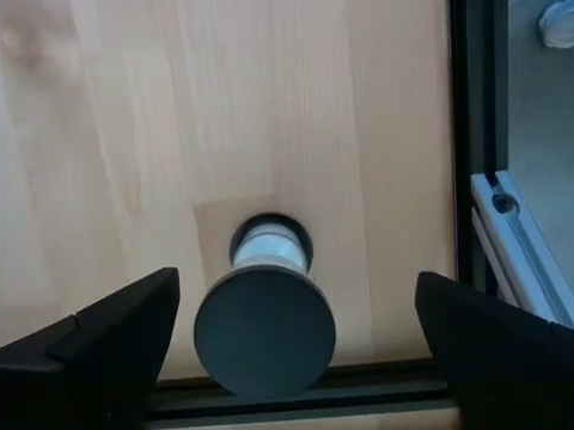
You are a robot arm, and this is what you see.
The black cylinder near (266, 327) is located 20 millimetres from the end effector's fingertips.
